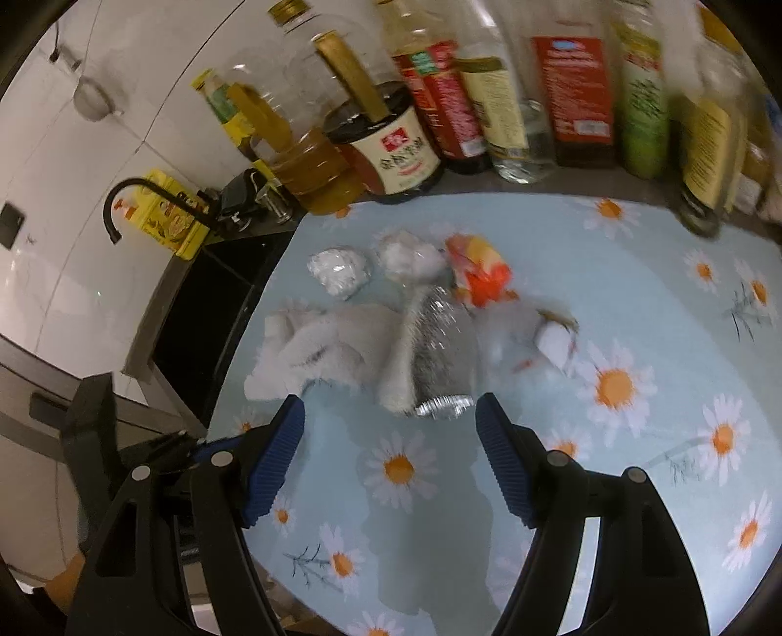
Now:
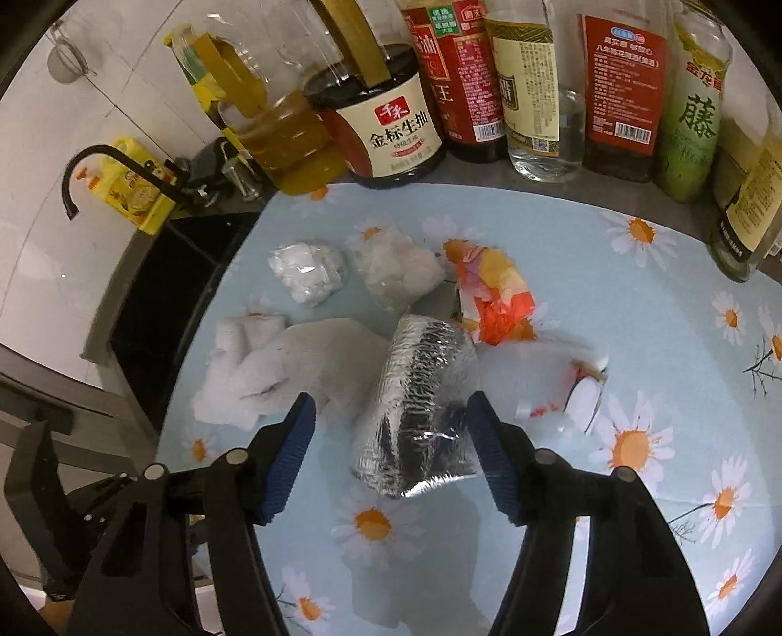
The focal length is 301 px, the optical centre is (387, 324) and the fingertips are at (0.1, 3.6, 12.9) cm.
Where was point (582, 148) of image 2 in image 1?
[552, 149]
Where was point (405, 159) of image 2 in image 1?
[411, 177]
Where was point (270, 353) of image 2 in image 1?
[313, 330]
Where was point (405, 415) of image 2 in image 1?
[417, 370]
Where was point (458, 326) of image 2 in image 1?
[453, 293]
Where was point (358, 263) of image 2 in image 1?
[378, 260]
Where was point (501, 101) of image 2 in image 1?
[478, 121]
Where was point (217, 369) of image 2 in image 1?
[267, 351]
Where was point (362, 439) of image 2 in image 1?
[386, 391]
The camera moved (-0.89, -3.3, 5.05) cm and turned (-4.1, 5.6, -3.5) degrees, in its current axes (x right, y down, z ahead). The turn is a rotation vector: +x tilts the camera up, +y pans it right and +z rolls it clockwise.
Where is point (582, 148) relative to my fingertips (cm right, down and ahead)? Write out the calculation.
In image 1: (552, 149)
Lens distortion: too large to triangulate
Estimated depth ≈ 16.8 cm
Right of the camera ≈ 15.3 cm
Down from the camera ≈ -13.8 cm
Offset = (right, down, depth) - fingertips = (15.3, -13.8, 16.8) - (0.1, 3.6, 12.9) = (15.2, -17.4, 3.9) cm
If I closed now, would that point be between the fingertips? no
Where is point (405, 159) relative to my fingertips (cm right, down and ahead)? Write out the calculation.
In image 1: (411, 177)
Lens distortion: too large to triangulate
Estimated depth ≈ 22.5 cm
Right of the camera ≈ 1.6 cm
Down from the camera ≈ -13.8 cm
Offset = (right, down, depth) - fingertips = (1.6, -13.8, 22.5) - (0.1, 3.6, 12.9) = (1.5, -17.4, 9.6) cm
If I closed now, would that point be between the fingertips? no
